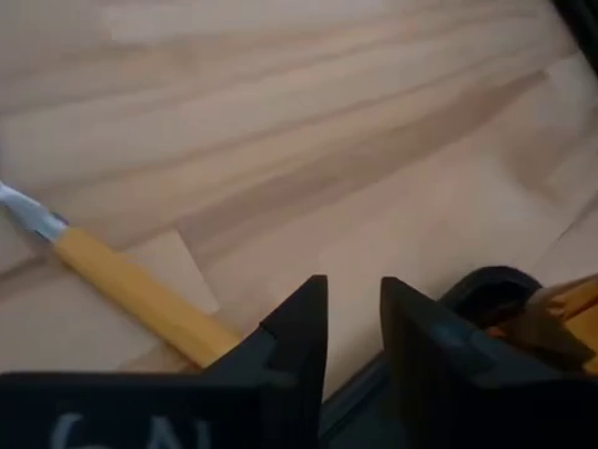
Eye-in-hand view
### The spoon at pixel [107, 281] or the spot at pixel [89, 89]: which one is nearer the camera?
spoon at pixel [107, 281]

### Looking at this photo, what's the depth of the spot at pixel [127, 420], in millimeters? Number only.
35

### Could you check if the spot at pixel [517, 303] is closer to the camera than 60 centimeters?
Yes

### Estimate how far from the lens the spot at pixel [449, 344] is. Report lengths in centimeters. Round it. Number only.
7

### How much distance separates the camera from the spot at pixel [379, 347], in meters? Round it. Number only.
0.23

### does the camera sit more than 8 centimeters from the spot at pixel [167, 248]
Yes

